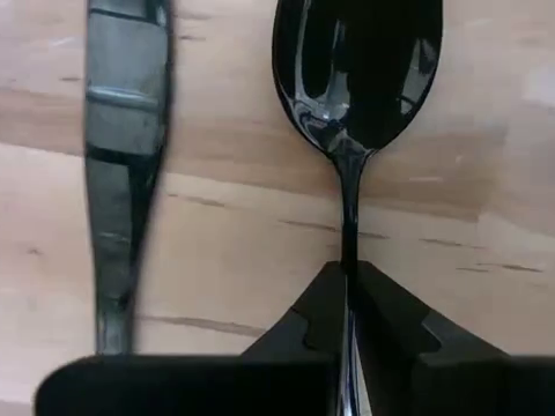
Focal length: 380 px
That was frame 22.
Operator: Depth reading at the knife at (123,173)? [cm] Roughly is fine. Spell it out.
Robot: ten centimetres
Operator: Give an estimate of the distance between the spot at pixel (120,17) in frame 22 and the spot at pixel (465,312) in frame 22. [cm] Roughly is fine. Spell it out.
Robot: twelve centimetres
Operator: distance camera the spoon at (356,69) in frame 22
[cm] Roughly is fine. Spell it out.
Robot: eight centimetres
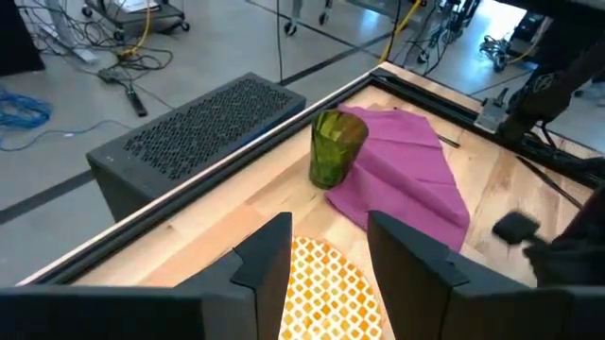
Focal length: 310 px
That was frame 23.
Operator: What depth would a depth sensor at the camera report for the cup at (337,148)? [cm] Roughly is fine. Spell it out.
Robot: forty-six centimetres
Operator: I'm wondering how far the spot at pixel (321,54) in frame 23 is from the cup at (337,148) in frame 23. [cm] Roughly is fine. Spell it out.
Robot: two hundred fifty centimetres
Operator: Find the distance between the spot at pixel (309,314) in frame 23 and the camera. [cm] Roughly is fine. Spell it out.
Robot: thirty-eight centimetres
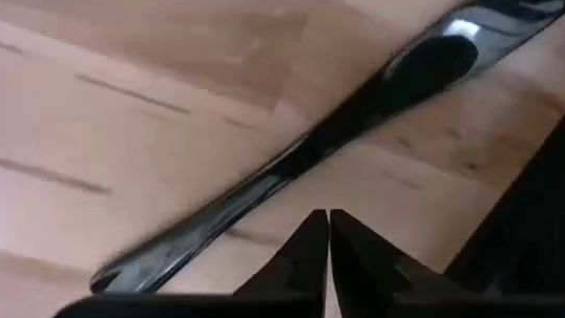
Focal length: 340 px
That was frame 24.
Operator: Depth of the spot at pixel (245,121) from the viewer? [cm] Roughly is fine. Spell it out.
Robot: ten centimetres
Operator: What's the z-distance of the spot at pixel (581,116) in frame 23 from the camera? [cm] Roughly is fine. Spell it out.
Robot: two hundred sixty-nine centimetres
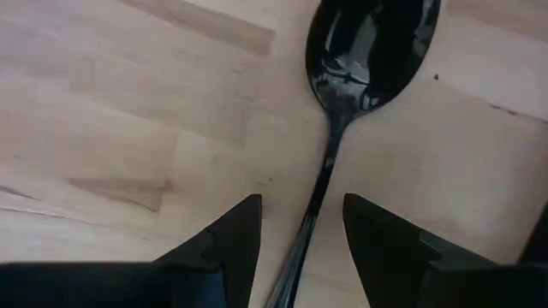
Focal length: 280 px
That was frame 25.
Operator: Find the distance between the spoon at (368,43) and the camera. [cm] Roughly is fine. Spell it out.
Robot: nine centimetres
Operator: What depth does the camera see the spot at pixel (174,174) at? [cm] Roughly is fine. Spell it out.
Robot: ten centimetres
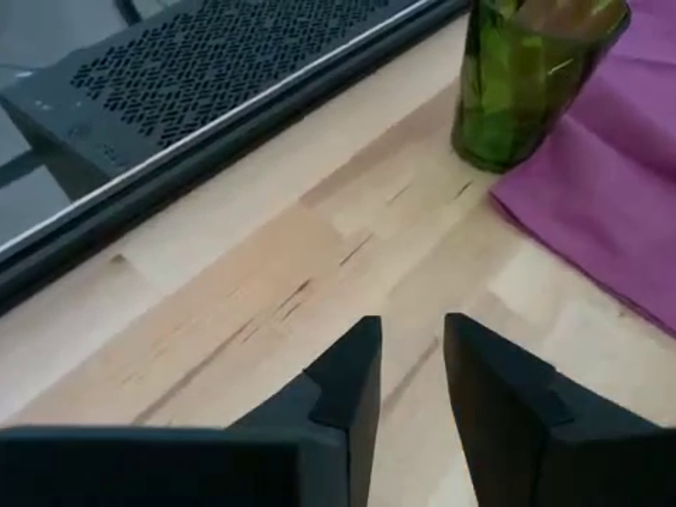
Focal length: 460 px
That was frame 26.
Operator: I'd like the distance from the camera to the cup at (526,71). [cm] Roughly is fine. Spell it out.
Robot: twenty-five centimetres
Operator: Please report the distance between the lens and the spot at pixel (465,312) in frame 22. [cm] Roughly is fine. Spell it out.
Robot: eleven centimetres
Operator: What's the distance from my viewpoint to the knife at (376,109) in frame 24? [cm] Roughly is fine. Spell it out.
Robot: ten centimetres
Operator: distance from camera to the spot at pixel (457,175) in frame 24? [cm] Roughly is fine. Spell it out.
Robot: eleven centimetres
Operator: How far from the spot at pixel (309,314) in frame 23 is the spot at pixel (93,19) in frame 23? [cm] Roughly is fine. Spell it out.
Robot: two hundred ninety-eight centimetres
